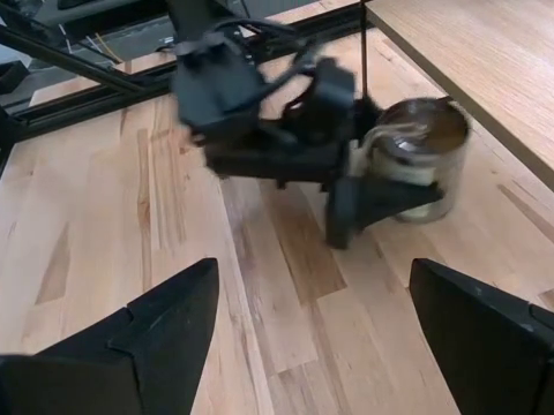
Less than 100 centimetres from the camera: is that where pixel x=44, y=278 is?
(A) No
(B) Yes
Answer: B
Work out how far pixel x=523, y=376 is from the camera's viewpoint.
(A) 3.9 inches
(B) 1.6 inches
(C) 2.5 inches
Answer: C
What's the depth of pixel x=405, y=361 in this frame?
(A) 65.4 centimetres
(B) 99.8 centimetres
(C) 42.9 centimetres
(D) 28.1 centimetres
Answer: D
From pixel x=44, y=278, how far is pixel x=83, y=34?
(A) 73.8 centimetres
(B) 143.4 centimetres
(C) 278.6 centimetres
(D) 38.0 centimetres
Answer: A
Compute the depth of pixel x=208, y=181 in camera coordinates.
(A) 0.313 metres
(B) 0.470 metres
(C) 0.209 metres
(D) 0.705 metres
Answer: B
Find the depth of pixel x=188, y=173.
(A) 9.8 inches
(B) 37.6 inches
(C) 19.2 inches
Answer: C
